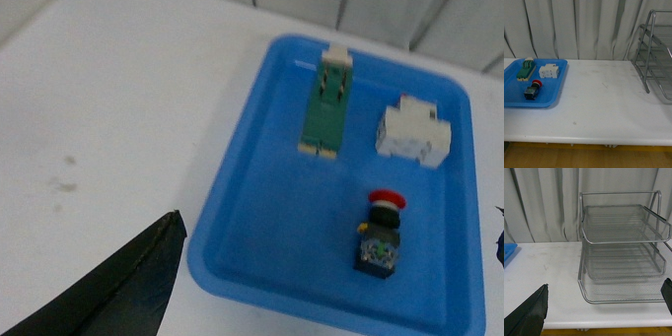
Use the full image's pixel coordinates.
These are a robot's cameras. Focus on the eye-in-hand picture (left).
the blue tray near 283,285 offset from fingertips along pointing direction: 156 millimeters
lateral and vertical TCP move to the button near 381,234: Right by 64 millimeters; down by 188 millimeters
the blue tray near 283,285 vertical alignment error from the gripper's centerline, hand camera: Down by 221 millimeters
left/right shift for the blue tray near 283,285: Left by 25 millimeters
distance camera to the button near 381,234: 356 millimeters
